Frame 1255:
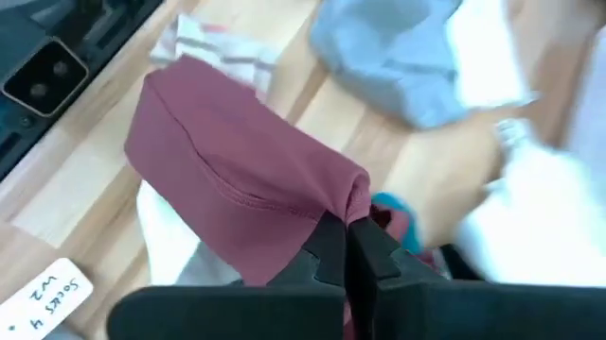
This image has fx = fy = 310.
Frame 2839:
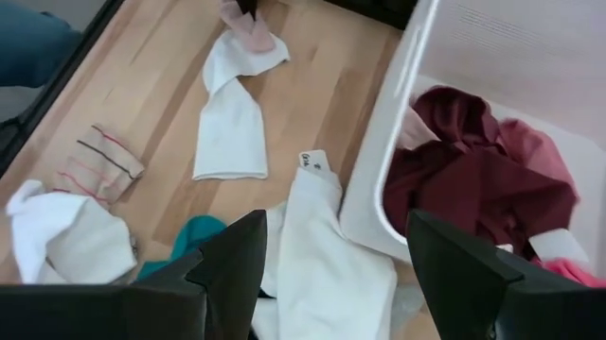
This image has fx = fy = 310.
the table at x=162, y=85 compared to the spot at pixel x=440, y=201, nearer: spot at pixel x=440, y=201
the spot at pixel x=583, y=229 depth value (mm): 391
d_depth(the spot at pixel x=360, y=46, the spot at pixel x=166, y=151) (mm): 73
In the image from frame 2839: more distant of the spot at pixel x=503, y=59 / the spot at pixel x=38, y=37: spot at pixel x=38, y=37
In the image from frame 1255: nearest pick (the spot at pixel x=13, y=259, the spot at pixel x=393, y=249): spot at pixel x=393, y=249
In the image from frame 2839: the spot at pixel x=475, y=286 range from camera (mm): 70
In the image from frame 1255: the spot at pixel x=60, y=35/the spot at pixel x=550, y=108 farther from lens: spot at pixel x=550, y=108
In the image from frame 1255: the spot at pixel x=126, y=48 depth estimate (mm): 233
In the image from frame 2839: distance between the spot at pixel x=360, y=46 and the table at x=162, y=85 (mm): 282
